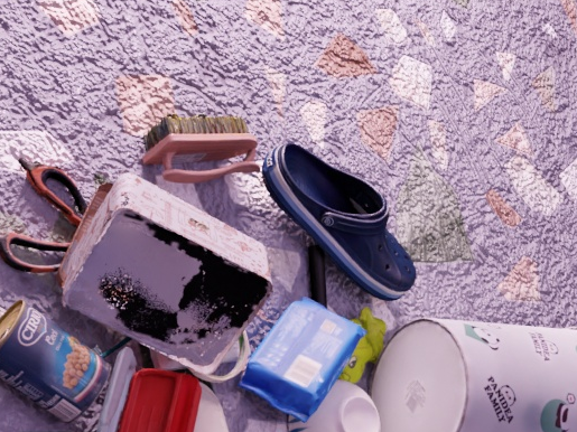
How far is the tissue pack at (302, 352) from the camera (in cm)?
118.2
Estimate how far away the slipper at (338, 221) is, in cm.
125.8
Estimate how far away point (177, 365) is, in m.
1.129
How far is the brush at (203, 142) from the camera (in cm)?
118.7
